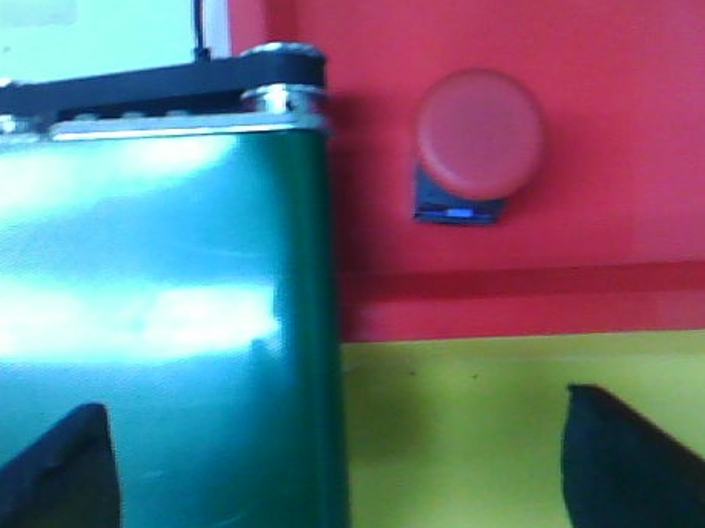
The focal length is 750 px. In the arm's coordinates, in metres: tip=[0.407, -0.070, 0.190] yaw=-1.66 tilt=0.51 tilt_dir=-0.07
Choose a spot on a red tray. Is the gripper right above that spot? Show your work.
Red tray: pixel (662, 26)
Spot straight below the gripper: (355, 399)
Gap right in the picture ~ 0.123 m
Gap up in the picture ~ 0.140 m
Picture right, in the arm's axes = (cos(yaw), sin(yaw)) = (cos(-1.66), sin(-1.66)) = (-0.089, -0.996)
Picture up, in the arm's axes = (-sin(yaw), cos(yaw)) = (0.996, -0.089)
Move = gap right * picture right + gap up * picture up = 0.123 * (-0.089, -0.996) + 0.140 * (0.996, -0.089) = (0.128, -0.135) m
New position = tip + move = (0.407, -0.070) + (0.128, -0.135) = (0.535, -0.205) m
Length of the move = sqrt(0.128**2 + (-0.135)**2) = 0.186 m
Lined up (within 0.02 m)? 0.186 >= 0.02, so no
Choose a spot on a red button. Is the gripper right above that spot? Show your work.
Red button: pixel (481, 134)
Spot straight below the gripper: (355, 399)
Gap right in the picture ~ 0.038 m
Gap up in the picture ~ 0.077 m
Picture right, in the arm's axes = (cos(yaw), sin(yaw)) = (cos(-1.66), sin(-1.66)) = (-0.089, -0.996)
Picture up, in the arm's axes = (-sin(yaw), cos(yaw)) = (0.996, -0.089)
Move = gap right * picture right + gap up * picture up = 0.038 * (-0.089, -0.996) + 0.077 * (0.996, -0.089) = (0.073, -0.045) m
New position = tip + move = (0.407, -0.070) + (0.073, -0.045) = (0.480, -0.115) m
Length of the move = sqrt(0.073**2 + (-0.045)**2) = 0.086 m
Lined up (within 0.02 m)? 0.086 >= 0.02, so no
